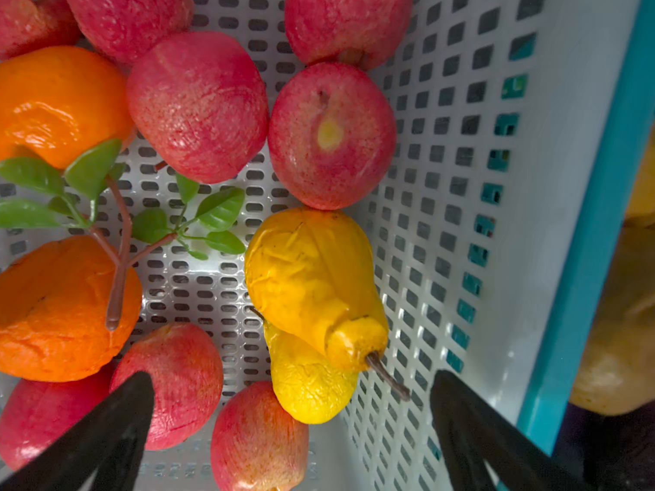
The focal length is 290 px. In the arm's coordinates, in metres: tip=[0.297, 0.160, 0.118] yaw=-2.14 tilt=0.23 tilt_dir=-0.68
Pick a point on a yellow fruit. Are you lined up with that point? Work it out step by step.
Yellow fruit: at (314, 389)
Spot straight below the gripper: (285, 314)
Gap right in the picture ≈ 0.016 m
Gap up in the picture ≈ -0.045 m
Picture right, in the arm's axes = (cos(yaw), sin(yaw)) = (cos(-2.14), sin(-2.14)) = (-0.539, -0.842)
Picture up, in the arm's axes = (-sin(yaw), cos(yaw)) = (0.842, -0.539)
Move = gap right * picture right + gap up * picture up = 0.016 * (-0.539, -0.842) + (-0.045) * (0.842, -0.539) = (-0.047, 0.011) m
Goal = tip + move = (0.297, 0.160) + (-0.047, 0.011) = (0.250, 0.171) m
Length of the move = sqrt((-0.047)^2 + 0.011^2) = 0.048 m
Lined up (within 0.02 m)? 0.048 >= 0.02, so no
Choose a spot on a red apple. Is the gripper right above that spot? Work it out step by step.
Red apple: at (332, 140)
Spot straight below the gripper: (285, 314)
Gap right in the picture ≈ 0.021 m
Gap up in the picture ≈ 0.074 m
Picture right, in the arm's axes = (cos(yaw), sin(yaw)) = (cos(-2.14), sin(-2.14)) = (-0.539, -0.842)
Picture up, in the arm's axes = (-sin(yaw), cos(yaw)) = (0.842, -0.539)
Move = gap right * picture right + gap up * picture up = 0.021 * (-0.539, -0.842) + 0.074 * (0.842, -0.539) = (0.051, -0.058) m
Goal = tip + move = (0.297, 0.160) + (0.051, -0.058) = (0.348, 0.102) m
Length of the move = sqrt(0.051^2 + (-0.058)^2) = 0.077 m
Lined up (within 0.02 m)? 0.077 >= 0.02, so no
